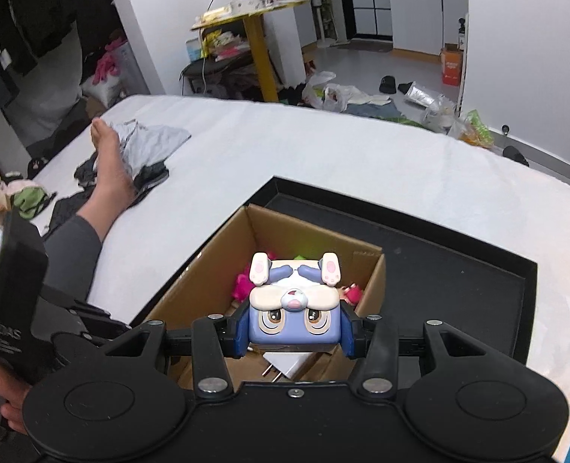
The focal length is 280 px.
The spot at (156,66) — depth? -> 54.5 inches
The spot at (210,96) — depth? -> 58.2 inches
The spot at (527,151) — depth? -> 38.4 inches
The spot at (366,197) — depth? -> 16.5 inches
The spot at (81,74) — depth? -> 69.8 inches
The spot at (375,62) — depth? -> 79.9 inches
